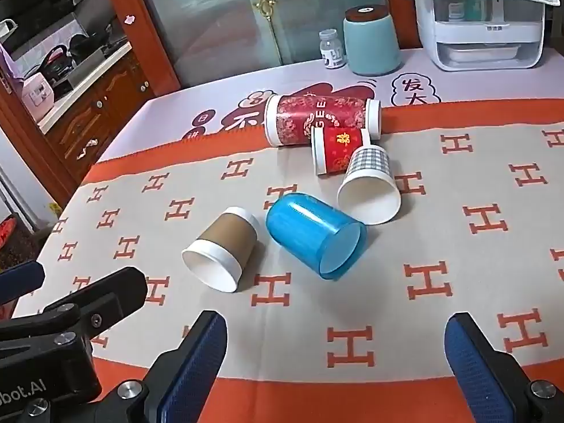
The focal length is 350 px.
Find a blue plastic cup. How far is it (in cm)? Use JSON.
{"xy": [324, 237], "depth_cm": 36.3}
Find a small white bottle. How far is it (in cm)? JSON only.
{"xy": [331, 46], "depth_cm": 72.3}
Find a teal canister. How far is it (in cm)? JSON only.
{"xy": [372, 49], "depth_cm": 65.6}
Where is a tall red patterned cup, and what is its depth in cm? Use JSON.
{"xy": [292, 116], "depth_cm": 51.7}
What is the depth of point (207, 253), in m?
0.369
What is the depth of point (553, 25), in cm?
234.9
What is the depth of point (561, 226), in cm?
38.0
